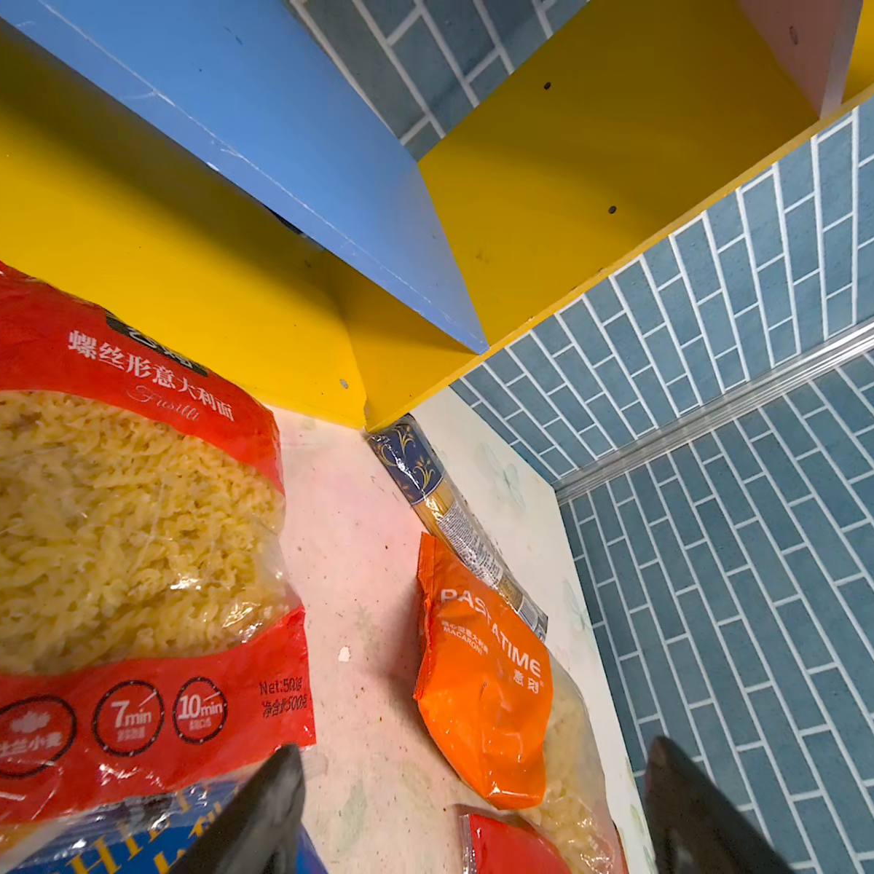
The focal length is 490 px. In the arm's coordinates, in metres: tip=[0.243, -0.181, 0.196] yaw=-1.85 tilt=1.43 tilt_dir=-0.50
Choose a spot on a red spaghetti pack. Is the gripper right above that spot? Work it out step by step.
Red spaghetti pack: at (51, 639)
Spot straight below the gripper: (87, 872)
Gap right in the image: about -0.041 m
Gap up in the image: about 0.052 m
Image right, in the arm's axes = (cos(yaw), sin(yaw)) = (cos(-1.85), sin(-1.85)) = (-0.276, -0.961)
Image up, in the arm's axes = (-sin(yaw), cos(yaw)) = (0.961, -0.276)
Move = gap right * image right + gap up * image up = -0.041 * (-0.276, -0.961) + 0.052 * (0.961, -0.276) = (0.061, 0.025) m
New position = tip + move = (0.243, -0.181) + (0.061, 0.025) = (0.304, -0.156) m
Length of the move = sqrt(0.061^2 + 0.025^2) = 0.066 m
Lined up (within 0.02 m)? 0.066 >= 0.02, so no
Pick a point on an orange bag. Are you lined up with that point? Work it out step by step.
Orange bag: at (483, 693)
Spot straight below the gripper: (87, 872)
Gap right in the image: about 0.223 m
Gap up in the image: about 0.140 m
Image right, in the arm's axes = (cos(yaw), sin(yaw)) = (cos(-1.85), sin(-1.85)) = (-0.276, -0.961)
Image up, in the arm's axes = (-sin(yaw), cos(yaw)) = (0.961, -0.276)
Move = gap right * image right + gap up * image up = 0.223 * (-0.276, -0.961) + 0.140 * (0.961, -0.276) = (0.073, -0.253) m
New position = tip + move = (0.243, -0.181) + (0.073, -0.253) = (0.316, -0.434) m
Length of the move = sqrt(0.073^2 + (-0.253)^2) = 0.263 m
Lined up (within 0.02 m)? 0.263 >= 0.02, so no
